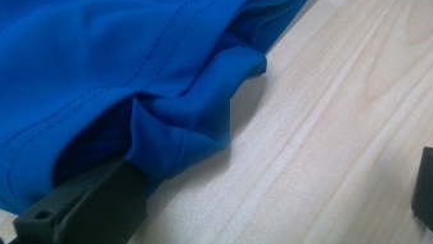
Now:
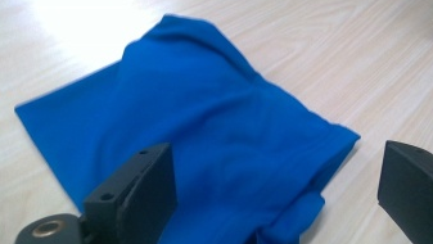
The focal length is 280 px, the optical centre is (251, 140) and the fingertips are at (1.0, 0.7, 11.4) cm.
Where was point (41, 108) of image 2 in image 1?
out of view
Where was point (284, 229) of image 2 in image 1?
[193, 100]
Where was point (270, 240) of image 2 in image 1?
[169, 117]
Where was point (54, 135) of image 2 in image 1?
out of view
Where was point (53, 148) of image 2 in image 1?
out of view
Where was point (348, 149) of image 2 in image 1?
out of view
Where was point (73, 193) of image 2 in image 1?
out of view
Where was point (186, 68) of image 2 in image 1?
out of view
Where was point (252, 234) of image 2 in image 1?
[122, 102]
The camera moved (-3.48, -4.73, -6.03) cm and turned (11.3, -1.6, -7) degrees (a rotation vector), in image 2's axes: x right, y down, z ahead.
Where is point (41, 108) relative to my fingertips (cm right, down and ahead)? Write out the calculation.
Same point in image 1: out of view, so can't triangulate
Estimated depth: about 21.0 cm
Right of the camera: about -15.9 cm
Down from the camera: about -2.4 cm
Offset = (right, down, depth) - fingertips = (-15.9, -2.4, 21.0) - (1.0, 0.7, 11.4) = (-16.9, -3.1, 9.6) cm
Between the fingers? no
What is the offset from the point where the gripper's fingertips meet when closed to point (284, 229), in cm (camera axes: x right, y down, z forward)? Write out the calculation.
Same point in image 1: (193, 100)
Lens distortion: small
With the camera's turn undone = (193, 100) rotated by (-11.3, 1.6, 7) degrees = (204, 149)
Shift in x = 204 - 284 = -80 px
Pixels from centre = 204 - 251 = -47 px
Depth = (focal length * move right - pixels from centre * move ahead) / shift = (280 * (-3.48) - (-47) * (-6.03)) / (-80) = (-974.4 - 283.41) / (-80) = -1257.81 / (-80) = 15.7 cm
Right of the camera = (x - centre x) * depth / focal length = (284 - 251) * 15.7 / 280 = 1.9 cm
Down from the camera = (y - centre y) * depth / focal length = (229 - 140) * 15.7 / 280 = 5.0 cm
Offset = (right, down, depth) - fingertips = (1.9, 5.0, 15.7) - (1.0, 0.7, 11.4) = (0.9, 4.3, 4.3) cm
Between the fingers? no
